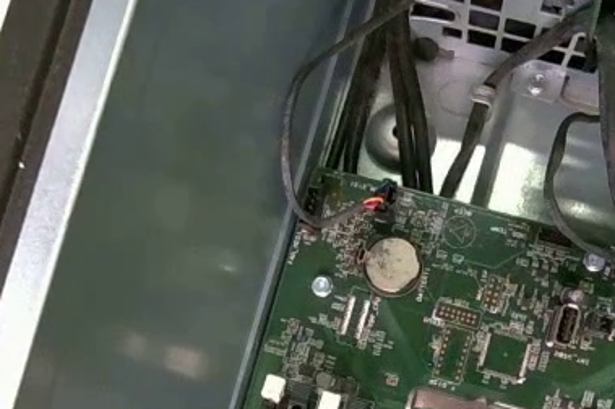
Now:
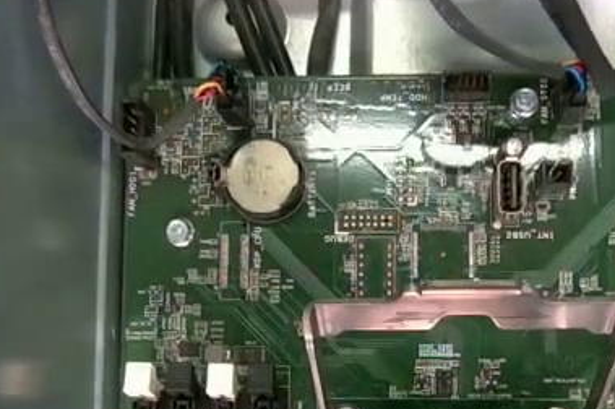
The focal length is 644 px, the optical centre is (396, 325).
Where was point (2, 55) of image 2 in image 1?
[256, 165]
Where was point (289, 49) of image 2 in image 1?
[433, 164]
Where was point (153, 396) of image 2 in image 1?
[277, 401]
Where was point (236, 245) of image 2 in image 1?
[359, 306]
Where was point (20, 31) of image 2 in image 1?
[268, 146]
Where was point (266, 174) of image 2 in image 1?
[396, 264]
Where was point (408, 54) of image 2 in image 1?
[519, 194]
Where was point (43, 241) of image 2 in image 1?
[240, 282]
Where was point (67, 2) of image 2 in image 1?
[296, 118]
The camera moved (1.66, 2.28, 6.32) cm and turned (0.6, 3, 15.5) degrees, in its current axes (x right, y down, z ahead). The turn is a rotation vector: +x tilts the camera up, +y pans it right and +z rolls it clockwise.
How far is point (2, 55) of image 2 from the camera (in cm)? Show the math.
Same point in image 1: (256, 165)
Lens distortion: small
With the camera's turn undone = (256, 165) rotated by (-0.6, -3, -15.5) degrees = (184, 218)
Parallax in x = 184 - 2 = 182 px
Pixels from centre = 184 - 396 = -212 px
Depth = (focal length × move right - pixels from centre × move ahead) / parallax = (644 × 1.66 - (-212) × 6.32) / 182 = (1069.04 - (-1339.84)) / 182 = 2408.88 / 182 = 13.2 cm
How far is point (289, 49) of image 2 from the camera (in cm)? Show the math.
Same point in image 1: (433, 164)
Lens distortion: small
With the camera's turn undone = (433, 164) rotated by (-0.6, -3, -15.5) degrees = (356, 172)
Parallax in y = 172 - 49 = 123 px
Pixels from centre = 172 - 325 = -153 px
Depth = (focal length × move down - pixels from centre × move ahead) / parallax = (644 × 2.28 - (-153) × 6.32) / 123 = (1468.32 - (-966.96)) / 123 = 2435.28 / 123 = 19.8 cm
